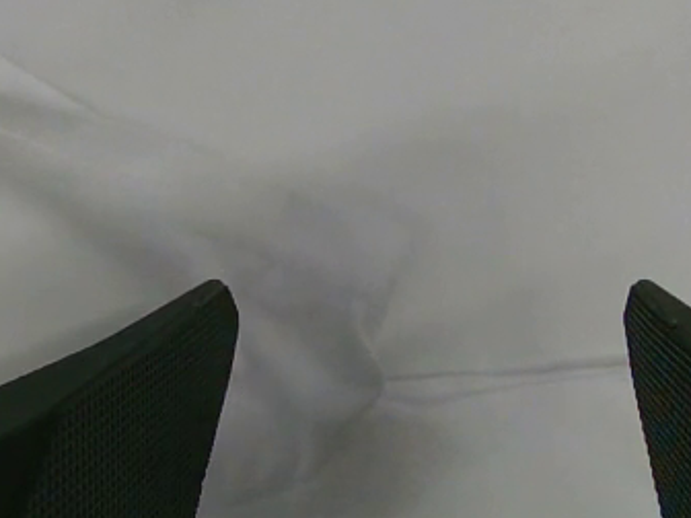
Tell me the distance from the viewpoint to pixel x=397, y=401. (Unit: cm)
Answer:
19.6 cm.
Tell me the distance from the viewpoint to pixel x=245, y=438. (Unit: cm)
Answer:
18.8 cm.
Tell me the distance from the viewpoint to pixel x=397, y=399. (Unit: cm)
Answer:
19.6 cm.
